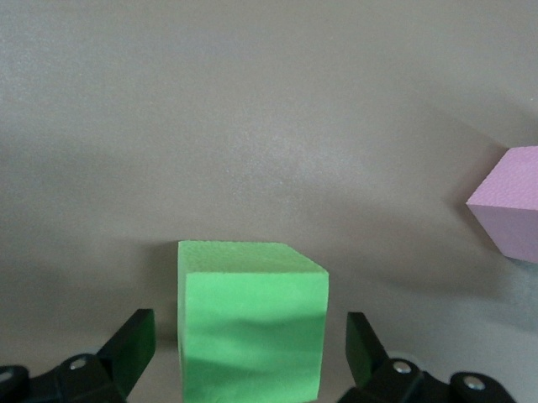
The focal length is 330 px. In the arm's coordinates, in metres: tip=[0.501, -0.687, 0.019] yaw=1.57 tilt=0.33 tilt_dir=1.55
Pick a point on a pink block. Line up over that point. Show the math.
Pink block: pixel (503, 203)
Going straight down, the gripper lands at: (251, 328)
Gap right in the image: about 0.173 m
Gap up in the image: about 0.054 m
Image right, in the arm's axes = (cos(yaw), sin(yaw)) = (cos(1.57), sin(1.57)) = (0.001, 1.000)
Image up, in the arm's axes = (-sin(yaw), cos(yaw)) = (-1.000, 0.001)
Move = gap right * image right + gap up * image up = 0.173 * (0.001, 1.000) + 0.054 * (-1.000, 0.001) = (-0.054, 0.173) m
Target = tip + move = (0.501, -0.687) + (-0.054, 0.173) = (0.447, -0.514) m
Length of the move = sqrt((-0.054)^2 + 0.173^2) = 0.181 m
Lined up already (within 0.02 m)? 0.181 >= 0.02, so no
